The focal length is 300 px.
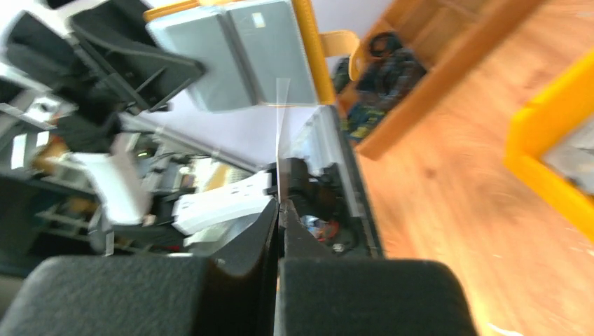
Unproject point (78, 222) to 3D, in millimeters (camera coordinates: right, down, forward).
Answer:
(-2844, 738, 3929)

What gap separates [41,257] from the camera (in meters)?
3.47

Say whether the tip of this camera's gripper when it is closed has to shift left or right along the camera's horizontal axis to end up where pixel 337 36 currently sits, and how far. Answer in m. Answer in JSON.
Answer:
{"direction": "right", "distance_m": 0.039}

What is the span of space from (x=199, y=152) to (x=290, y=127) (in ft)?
0.86

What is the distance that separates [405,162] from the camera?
1.589 feet

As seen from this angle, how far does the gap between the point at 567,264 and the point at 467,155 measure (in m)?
0.16

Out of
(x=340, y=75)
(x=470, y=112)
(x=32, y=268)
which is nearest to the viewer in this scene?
(x=470, y=112)

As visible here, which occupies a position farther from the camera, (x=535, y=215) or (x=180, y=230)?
(x=180, y=230)

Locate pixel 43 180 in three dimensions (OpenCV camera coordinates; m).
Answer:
(-3.172, 0.177, 3.768)

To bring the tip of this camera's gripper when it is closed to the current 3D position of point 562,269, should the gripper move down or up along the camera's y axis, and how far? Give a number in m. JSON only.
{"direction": "down", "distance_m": 0.076}

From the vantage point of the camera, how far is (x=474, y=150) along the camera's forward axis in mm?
390

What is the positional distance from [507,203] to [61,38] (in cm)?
51.6

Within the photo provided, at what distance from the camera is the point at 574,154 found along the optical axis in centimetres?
28.2

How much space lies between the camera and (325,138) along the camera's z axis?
0.72 m

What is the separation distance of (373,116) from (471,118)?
15.9cm

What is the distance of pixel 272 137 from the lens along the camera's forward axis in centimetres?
86.1

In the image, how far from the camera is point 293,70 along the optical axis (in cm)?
24.4

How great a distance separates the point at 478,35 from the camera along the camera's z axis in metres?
0.41

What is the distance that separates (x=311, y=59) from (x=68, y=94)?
0.977 ft

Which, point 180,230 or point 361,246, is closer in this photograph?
point 361,246

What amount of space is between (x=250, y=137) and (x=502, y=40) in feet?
2.00

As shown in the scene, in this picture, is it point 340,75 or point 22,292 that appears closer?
point 22,292

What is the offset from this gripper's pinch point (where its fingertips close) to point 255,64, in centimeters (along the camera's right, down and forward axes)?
(-2.6, -10.4, 10.0)

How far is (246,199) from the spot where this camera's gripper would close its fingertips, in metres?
0.37

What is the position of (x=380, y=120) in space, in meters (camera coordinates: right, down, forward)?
(0.141, -0.076, 0.495)

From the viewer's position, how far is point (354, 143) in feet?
1.75

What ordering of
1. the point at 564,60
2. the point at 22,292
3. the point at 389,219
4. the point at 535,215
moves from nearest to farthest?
the point at 22,292 < the point at 535,215 < the point at 564,60 < the point at 389,219
